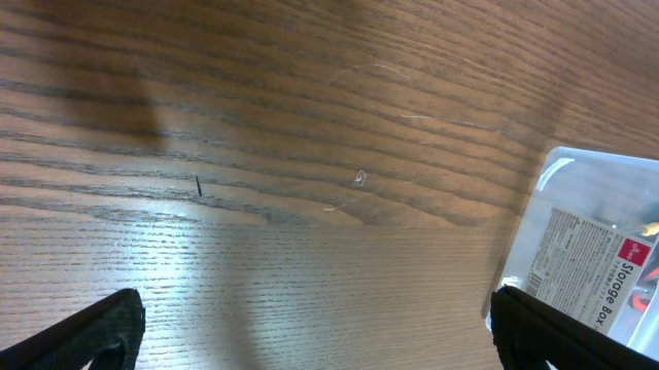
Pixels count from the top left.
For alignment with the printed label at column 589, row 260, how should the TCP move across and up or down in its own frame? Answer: right by 16.4 cm, down by 6.2 cm
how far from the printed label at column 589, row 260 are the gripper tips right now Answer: 20.0 cm
